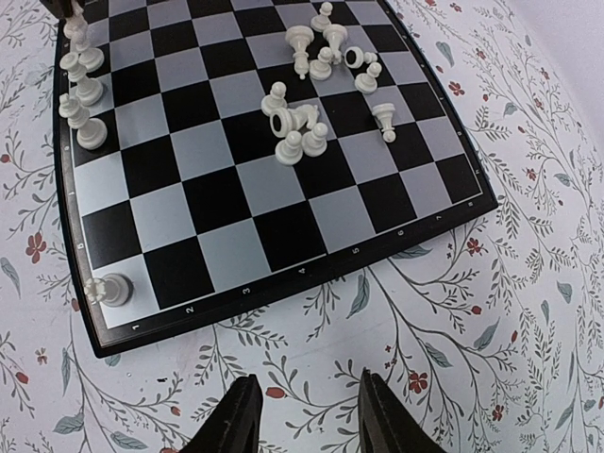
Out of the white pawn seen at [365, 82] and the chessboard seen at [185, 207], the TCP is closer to the chessboard.
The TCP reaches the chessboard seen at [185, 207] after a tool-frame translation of 65 mm left, 25 mm up and 92 mm forward.
